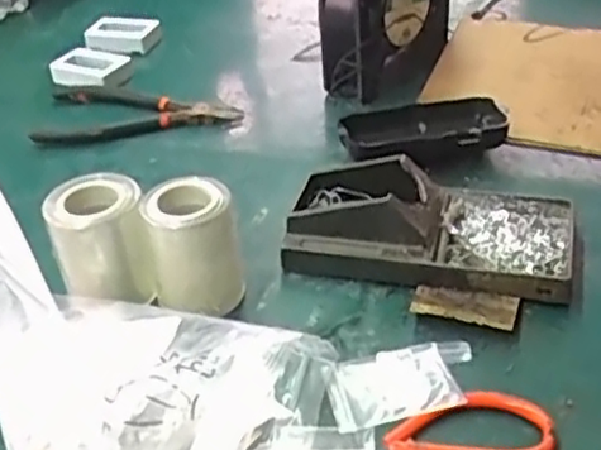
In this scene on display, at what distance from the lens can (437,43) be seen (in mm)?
688

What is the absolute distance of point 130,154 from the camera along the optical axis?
0.59m

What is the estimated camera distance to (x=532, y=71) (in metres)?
0.62

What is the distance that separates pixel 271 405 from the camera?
15.40 inches

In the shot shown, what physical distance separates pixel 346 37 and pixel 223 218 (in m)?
0.25

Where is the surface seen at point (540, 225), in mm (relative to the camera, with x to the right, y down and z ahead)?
(143, 0, 486)

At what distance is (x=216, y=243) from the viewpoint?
42.5 centimetres

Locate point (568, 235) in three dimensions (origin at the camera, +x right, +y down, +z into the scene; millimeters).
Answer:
(154, 6, 468)

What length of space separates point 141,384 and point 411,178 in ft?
0.75

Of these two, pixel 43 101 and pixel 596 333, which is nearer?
pixel 596 333

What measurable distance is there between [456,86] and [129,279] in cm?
31.1

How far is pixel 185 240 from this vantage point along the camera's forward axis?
416 mm

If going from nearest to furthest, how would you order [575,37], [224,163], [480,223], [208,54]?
[480,223] < [224,163] < [575,37] < [208,54]

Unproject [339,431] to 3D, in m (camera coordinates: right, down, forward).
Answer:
(0.018, 0.095, 0.375)

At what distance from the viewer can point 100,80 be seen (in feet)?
2.19

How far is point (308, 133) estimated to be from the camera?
2.006 ft

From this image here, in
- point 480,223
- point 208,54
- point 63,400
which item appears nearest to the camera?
point 63,400

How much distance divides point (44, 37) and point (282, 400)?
1.744 ft

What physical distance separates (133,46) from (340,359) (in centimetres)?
42.6

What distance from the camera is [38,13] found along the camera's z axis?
84.6 cm

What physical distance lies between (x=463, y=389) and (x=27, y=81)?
1.585 ft

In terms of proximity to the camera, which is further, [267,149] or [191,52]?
[191,52]
